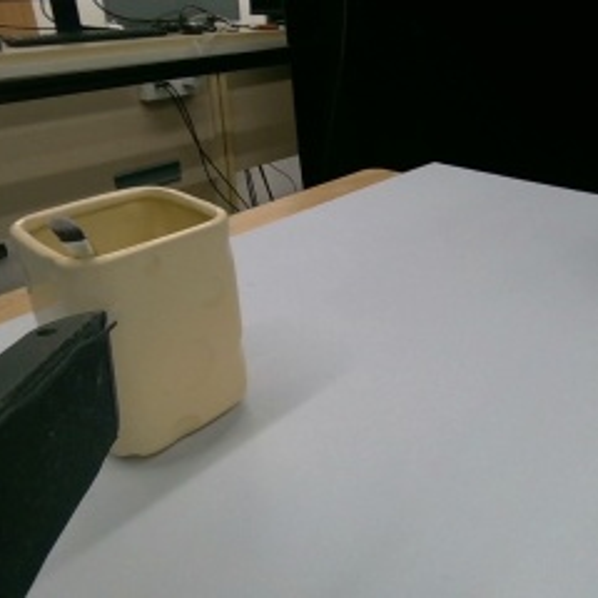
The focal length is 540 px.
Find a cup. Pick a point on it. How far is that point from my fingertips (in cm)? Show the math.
Where the fingertips would meet: at (353, 335), depth ≈ 11.4 cm
Cup: at (153, 275), depth ≈ 22.6 cm
Forward = object depth - fingertip depth = 22.6 - 11.4 = 11.2 cm
Right of the fingertips ≈ -7.4 cm
Down from the fingertips ≈ -1.7 cm
Total distance = √(forward² + right² + down²) = √(11.2² + (-7.4)² + (-1.7)²) = 13.5 cm
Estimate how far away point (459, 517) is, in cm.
22.9
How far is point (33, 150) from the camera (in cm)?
133.5
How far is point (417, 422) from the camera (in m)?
0.282
